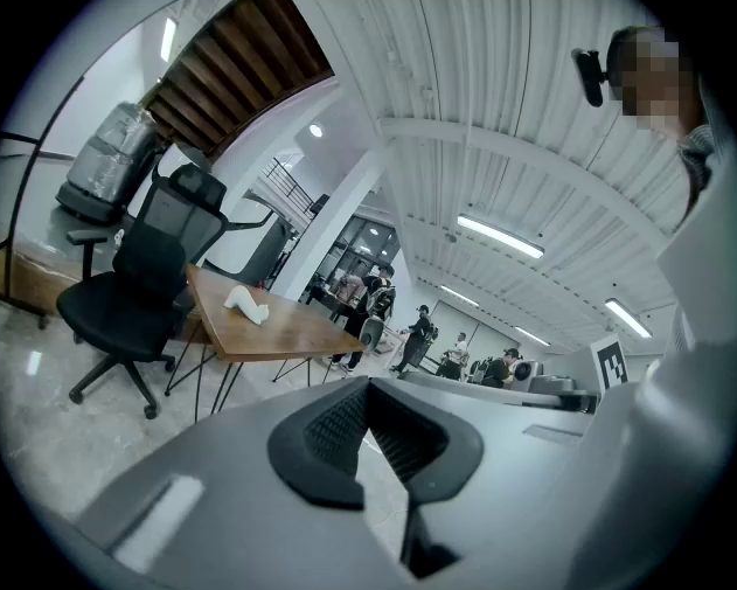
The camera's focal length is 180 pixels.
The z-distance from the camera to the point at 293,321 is 0.822 metres.
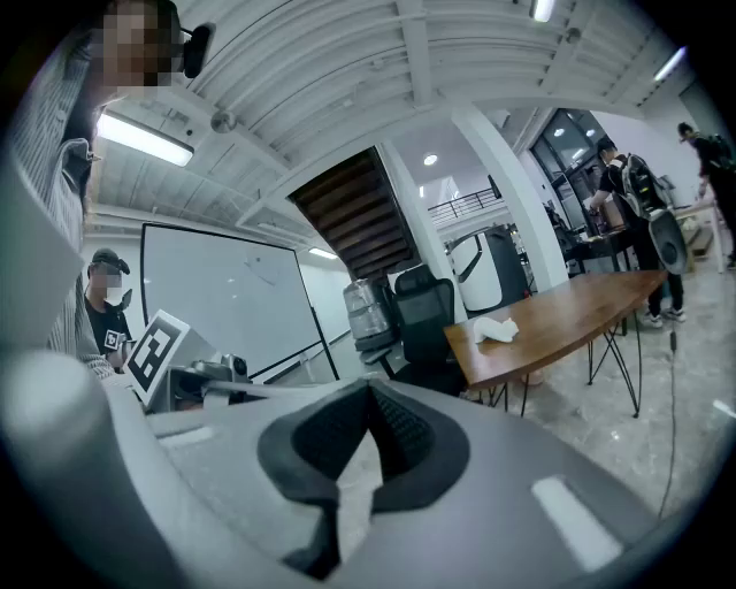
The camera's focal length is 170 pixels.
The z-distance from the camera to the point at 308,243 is 3.489 metres.
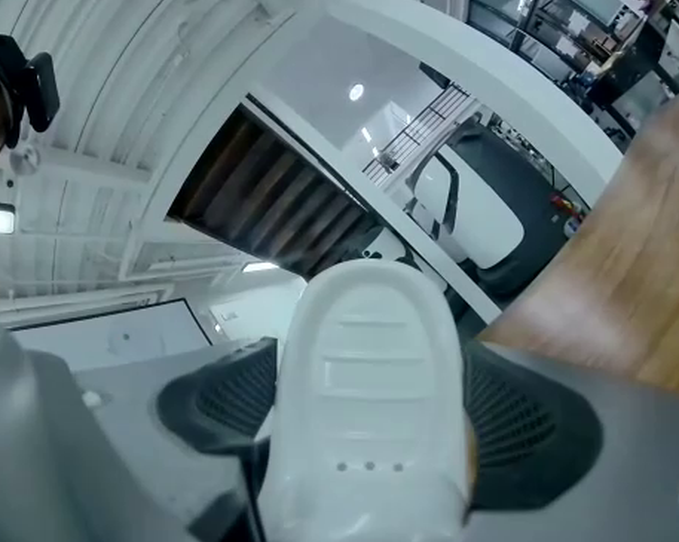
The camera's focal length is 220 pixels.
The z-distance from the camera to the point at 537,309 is 0.334 metres.
